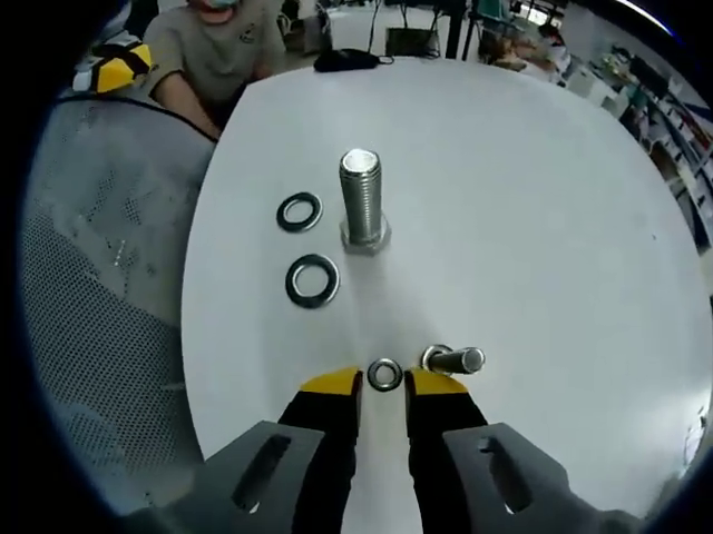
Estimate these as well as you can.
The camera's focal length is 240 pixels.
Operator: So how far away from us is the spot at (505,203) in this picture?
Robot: Approx. 17.2 centimetres
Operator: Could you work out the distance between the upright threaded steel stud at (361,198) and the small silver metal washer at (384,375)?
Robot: Approx. 9.6 centimetres
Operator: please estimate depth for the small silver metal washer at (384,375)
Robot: Approx. 12.5 centimetres
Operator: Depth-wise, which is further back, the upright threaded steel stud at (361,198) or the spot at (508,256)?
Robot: The spot at (508,256)
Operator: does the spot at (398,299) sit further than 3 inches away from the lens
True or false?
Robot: True
